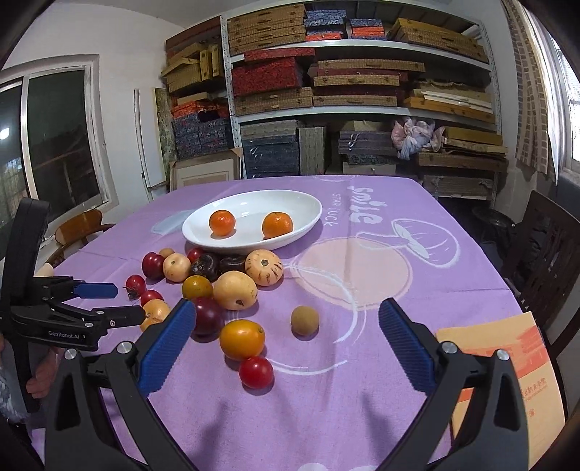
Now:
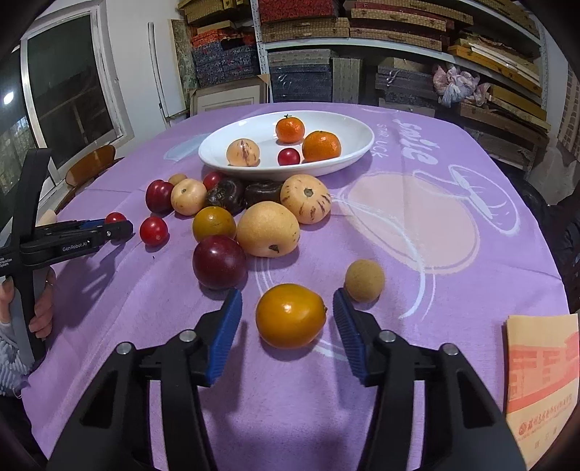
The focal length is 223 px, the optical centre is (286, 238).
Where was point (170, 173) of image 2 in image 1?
[159, 246]
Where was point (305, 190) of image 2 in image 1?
[262, 261]
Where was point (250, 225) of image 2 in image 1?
[221, 287]
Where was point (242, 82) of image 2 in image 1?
[218, 155]
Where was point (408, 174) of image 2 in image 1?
[352, 237]
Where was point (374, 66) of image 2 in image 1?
[336, 132]
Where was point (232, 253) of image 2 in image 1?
[212, 309]
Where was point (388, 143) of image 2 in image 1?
[338, 211]
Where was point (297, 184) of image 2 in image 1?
[256, 257]
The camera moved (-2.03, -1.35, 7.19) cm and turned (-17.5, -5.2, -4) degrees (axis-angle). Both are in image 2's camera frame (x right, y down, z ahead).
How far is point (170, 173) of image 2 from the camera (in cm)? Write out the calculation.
Match in image 1: (159, 246)
Lens distortion: too large to triangulate
Depth ≈ 33.8 cm
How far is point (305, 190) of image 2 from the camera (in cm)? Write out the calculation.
Match in image 1: (262, 261)
Lens distortion: small
Without the rotation = (262, 261) rotated by (17.5, 5.2, 4) degrees = (283, 191)
Shift in x = 283 − 305 = -22 px
Pixels from centre = 283 − 286 = -3 px
Depth = (focal length × move right − pixels from centre × move ahead) ÷ shift = (223 × (-2.03) − (-3) × 7.19) ÷ (-22) = (-452.69 − (-21.57)) ÷ (-22) = -431.12 ÷ (-22) = 19.6 cm
